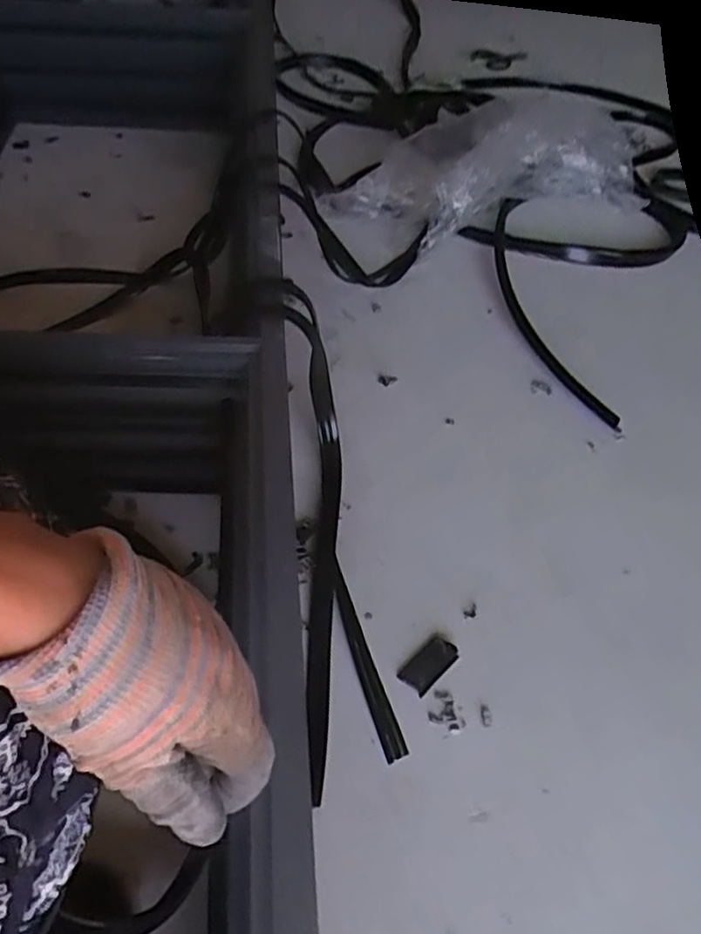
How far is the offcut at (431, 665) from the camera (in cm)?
70.7
